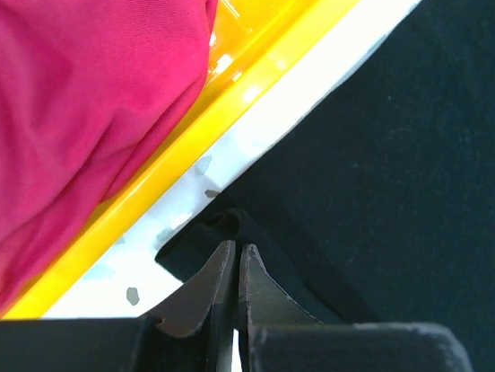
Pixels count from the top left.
Q: Seen in this image, does the black cloth seen at (402, 189) lie right or left of the gripper?
A: right
Q: To get the black cloth seen at (402, 189) over to the yellow tray seen at (273, 16), would it have to go right or left in the image?
A: left
Q: Ignoring horizontal offset, is the black cloth seen at (402, 189) down or up from the yellow tray seen at (273, 16) in the frame?
A: down
